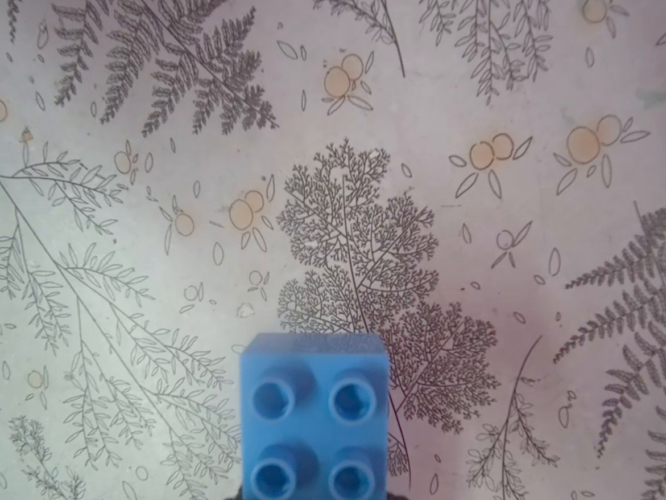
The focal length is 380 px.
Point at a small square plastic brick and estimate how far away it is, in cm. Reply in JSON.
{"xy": [313, 380], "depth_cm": 8.5}
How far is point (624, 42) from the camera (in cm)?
13.1
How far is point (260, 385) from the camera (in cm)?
8.1
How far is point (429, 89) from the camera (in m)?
0.138
